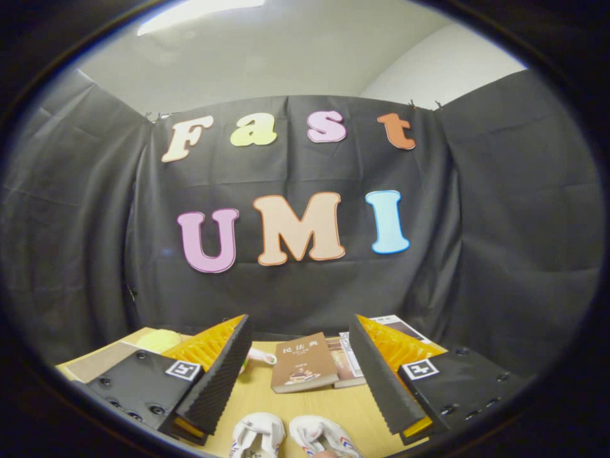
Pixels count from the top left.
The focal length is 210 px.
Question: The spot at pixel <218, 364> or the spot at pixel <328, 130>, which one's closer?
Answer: the spot at pixel <218, 364>

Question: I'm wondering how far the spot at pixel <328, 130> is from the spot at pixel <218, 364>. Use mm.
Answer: approx. 1074 millimeters

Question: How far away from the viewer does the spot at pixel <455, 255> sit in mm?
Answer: approx. 821 millimeters

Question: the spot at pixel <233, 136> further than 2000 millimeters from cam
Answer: no

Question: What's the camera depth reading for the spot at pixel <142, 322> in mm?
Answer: approx. 725 millimeters

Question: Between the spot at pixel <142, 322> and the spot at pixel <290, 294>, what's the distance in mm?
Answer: approx. 833 millimeters

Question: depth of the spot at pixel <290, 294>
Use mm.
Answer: approx. 825 millimeters

